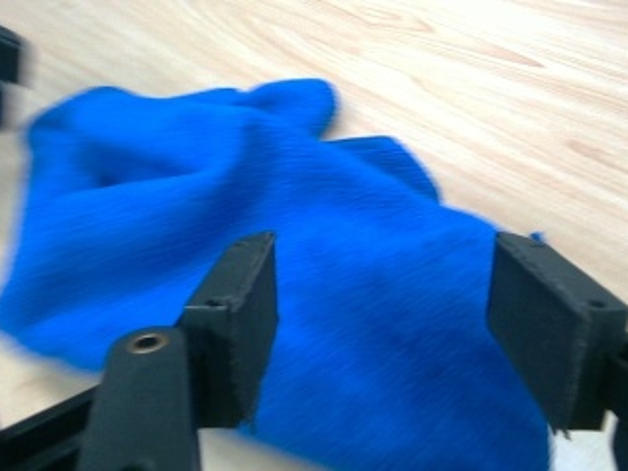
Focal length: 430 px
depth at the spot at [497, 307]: 9.1 cm
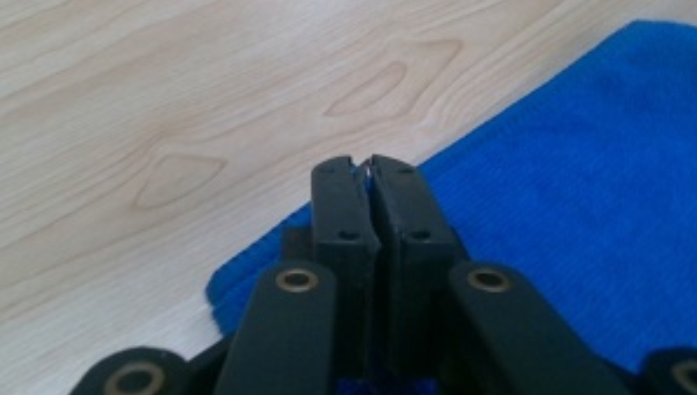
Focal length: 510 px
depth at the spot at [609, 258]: 15.7 cm
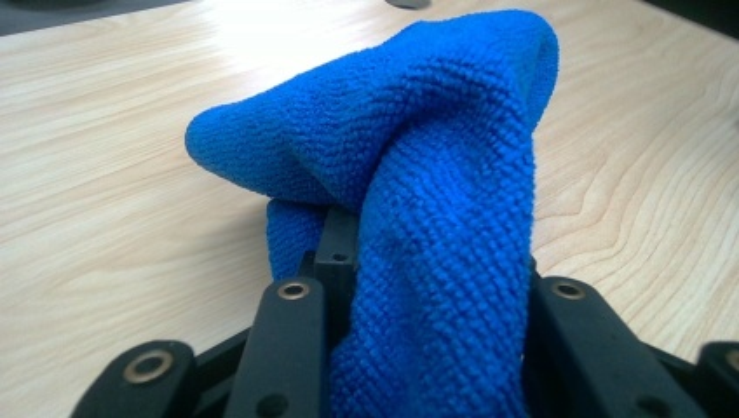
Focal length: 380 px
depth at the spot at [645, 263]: 20.0 cm
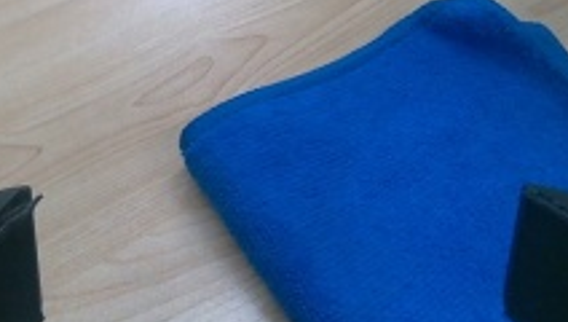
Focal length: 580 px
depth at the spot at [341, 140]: 20.5 cm
